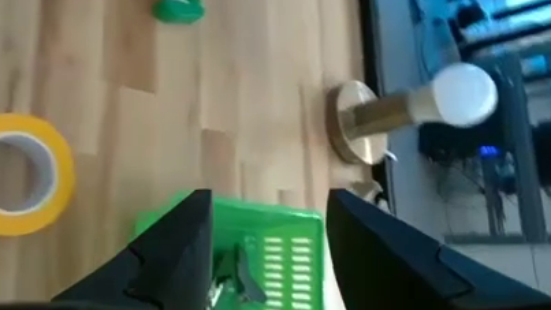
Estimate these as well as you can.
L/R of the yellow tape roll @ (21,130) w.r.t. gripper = left
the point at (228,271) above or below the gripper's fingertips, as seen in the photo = below
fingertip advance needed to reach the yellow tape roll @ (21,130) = 12 cm
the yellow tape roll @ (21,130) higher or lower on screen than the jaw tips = higher
